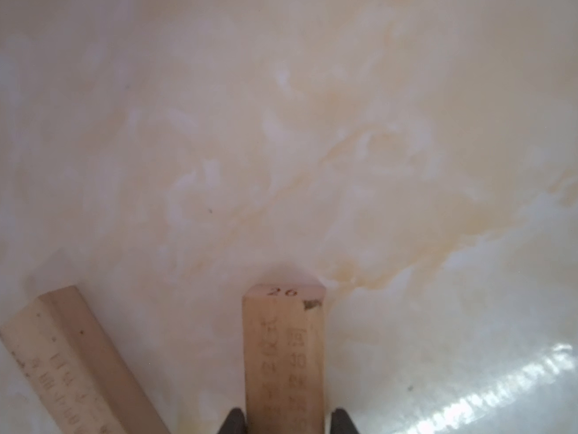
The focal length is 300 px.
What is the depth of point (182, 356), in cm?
10.8
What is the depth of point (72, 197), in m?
0.105
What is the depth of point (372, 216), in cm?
8.9
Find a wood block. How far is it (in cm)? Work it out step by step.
Pixel: (281, 309)
Endpoints: (246, 403), (324, 403)
Span in pixels = 324 − 246 = 78 px
Actual span ≈ 2.3 cm
Depth = focal length × actual span / span in pixels = 300 × 2.3 / 78 = 8.8 cm
